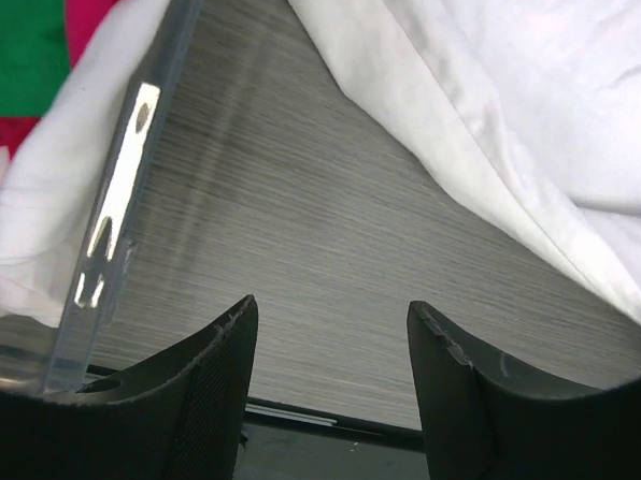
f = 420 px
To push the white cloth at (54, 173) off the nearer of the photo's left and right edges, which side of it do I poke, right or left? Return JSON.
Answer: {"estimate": "right"}
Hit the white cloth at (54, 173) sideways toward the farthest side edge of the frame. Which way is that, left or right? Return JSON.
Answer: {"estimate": "right"}
